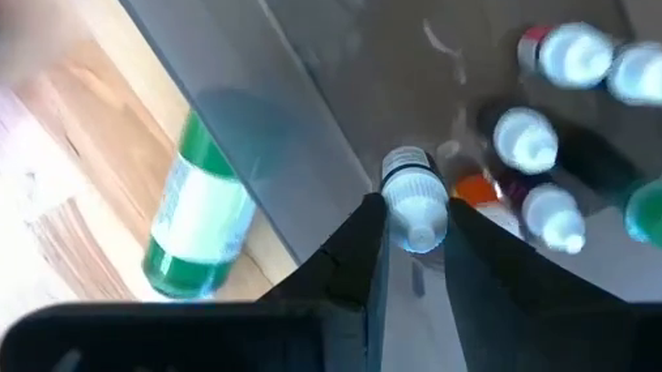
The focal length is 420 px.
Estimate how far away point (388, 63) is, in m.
0.17
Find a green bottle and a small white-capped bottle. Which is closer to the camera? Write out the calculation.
Green bottle: at (196, 216), depth ≈ 15.2 cm
Small white-capped bottle: at (410, 184), depth ≈ 10.4 cm
Depths: 10.4 < 15.2
Closer to the camera: small white-capped bottle
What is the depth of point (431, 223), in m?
0.10
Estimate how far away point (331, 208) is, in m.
0.19
